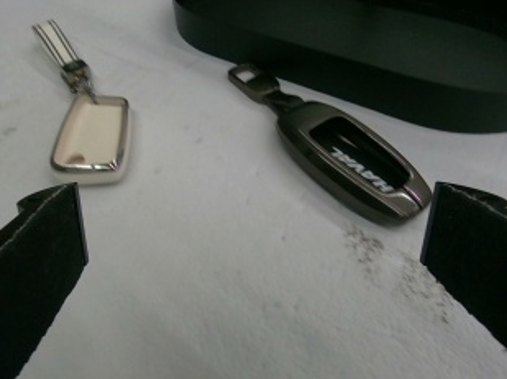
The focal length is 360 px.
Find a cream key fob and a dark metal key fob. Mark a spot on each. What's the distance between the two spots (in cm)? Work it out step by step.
Cream key fob: at (92, 141), depth: about 20.7 cm
Dark metal key fob: at (343, 155), depth: about 18.8 cm
Gap across the image: about 13.9 cm
Depth gap = 20.7 - 18.8 = 1.9 cm
Distance = sqrt(gap across the image^2 + depth gap^2) = sqrt(13.9^2 + 1.9^2) = 14.0 cm
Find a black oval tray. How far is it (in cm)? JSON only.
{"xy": [440, 54], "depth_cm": 25.4}
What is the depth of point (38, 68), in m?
0.276
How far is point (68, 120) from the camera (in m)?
0.213
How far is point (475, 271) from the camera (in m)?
0.078
